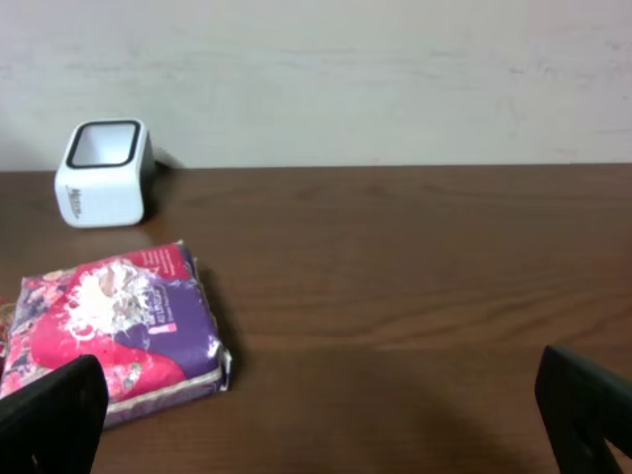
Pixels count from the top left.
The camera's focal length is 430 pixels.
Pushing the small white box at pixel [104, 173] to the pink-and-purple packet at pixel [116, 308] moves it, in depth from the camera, closer
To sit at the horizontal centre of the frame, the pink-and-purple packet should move right.
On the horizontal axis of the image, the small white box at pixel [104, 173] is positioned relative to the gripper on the left.
